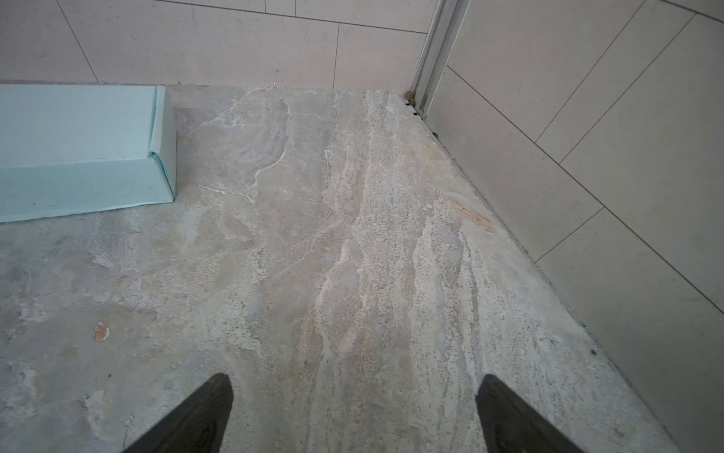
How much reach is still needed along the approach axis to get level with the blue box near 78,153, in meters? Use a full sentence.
The remaining forward travel before the fingers are even with the blue box near 78,153 is 0.131 m.
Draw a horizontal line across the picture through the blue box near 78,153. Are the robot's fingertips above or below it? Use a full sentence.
The robot's fingertips appear below the blue box near 78,153 in the picture.
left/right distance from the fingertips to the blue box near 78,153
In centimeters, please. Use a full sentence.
Centering the tool tip on the blue box near 78,153 calls for a sideways translation of 19.2 cm left.
